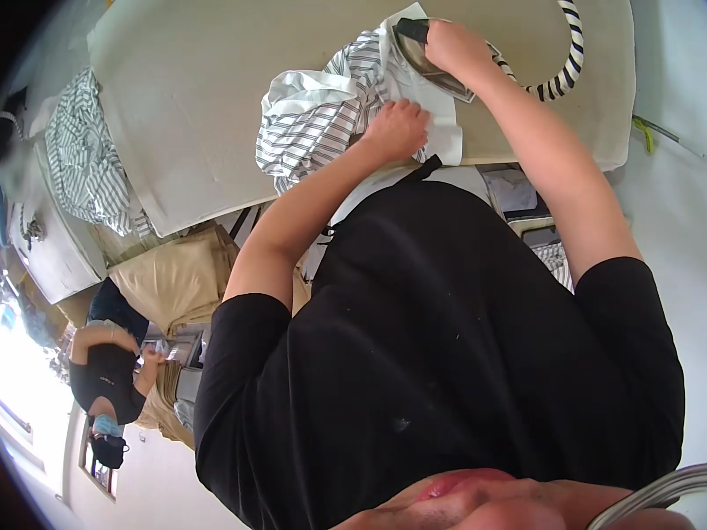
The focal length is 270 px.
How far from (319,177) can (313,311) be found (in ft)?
0.744

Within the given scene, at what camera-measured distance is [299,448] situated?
0.525 feet

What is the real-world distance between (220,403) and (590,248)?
1.210 feet

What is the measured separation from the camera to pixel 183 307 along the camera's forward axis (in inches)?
32.20

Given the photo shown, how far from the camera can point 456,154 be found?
0.510 m

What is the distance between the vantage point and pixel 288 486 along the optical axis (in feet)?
0.468

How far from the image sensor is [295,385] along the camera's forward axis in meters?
0.186

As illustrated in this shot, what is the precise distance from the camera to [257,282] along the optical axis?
315 mm

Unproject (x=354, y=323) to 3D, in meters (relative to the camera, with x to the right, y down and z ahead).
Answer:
(0.001, 0.045, 0.210)

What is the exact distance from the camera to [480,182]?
1.750 ft

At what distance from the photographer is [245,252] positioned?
0.349 m

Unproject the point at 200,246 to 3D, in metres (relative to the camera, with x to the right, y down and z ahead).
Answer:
(-0.497, -0.062, 0.785)

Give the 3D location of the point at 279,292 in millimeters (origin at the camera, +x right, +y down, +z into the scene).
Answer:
(-89, 32, 318)

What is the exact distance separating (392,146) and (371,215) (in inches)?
6.10

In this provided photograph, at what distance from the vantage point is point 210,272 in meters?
0.790
